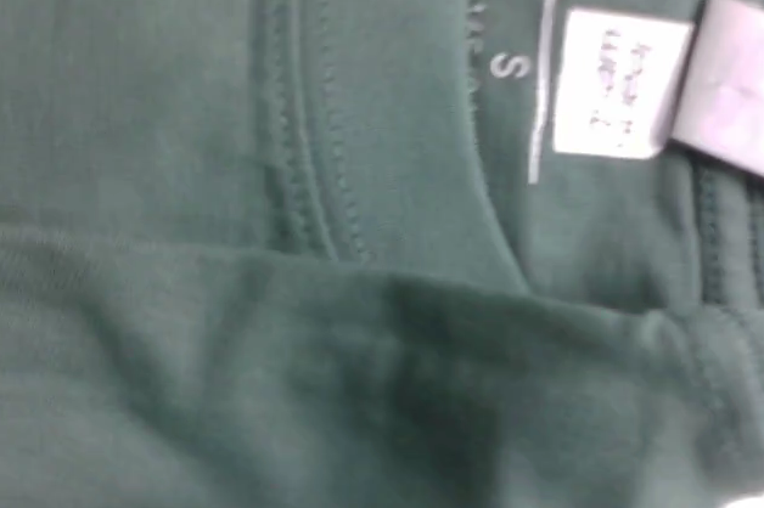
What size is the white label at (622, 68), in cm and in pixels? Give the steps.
Actual span ≈ 2.1 cm
Edge pixels: (610, 156), (630, 15)
Span in the image = √((630 − 610)² + (156 − 15)²) = 142 px
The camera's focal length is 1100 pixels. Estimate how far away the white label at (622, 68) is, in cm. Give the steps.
Distance = focal length × actual span ÷ span in the image = 1100 × 2.1 ÷ 142 = 16.3 cm
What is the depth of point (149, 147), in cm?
14.6
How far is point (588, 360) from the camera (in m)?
0.15
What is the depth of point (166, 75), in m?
0.15
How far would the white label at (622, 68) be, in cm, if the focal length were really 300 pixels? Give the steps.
Distance = focal length × actual span ÷ span in the image = 300 × 2.1 ÷ 142 = 4.4 cm
